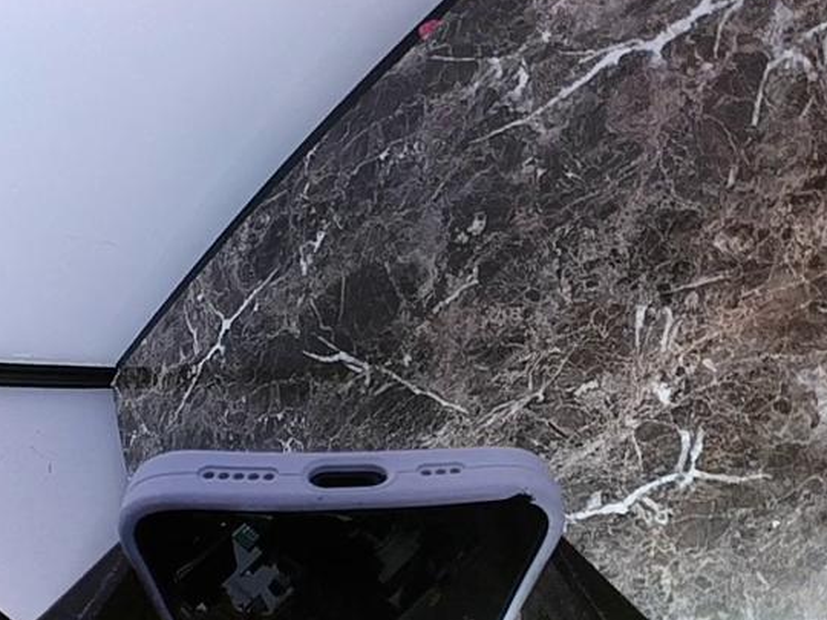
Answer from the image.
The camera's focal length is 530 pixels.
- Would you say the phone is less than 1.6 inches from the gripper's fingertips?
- yes
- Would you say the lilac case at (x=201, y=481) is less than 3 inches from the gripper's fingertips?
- yes
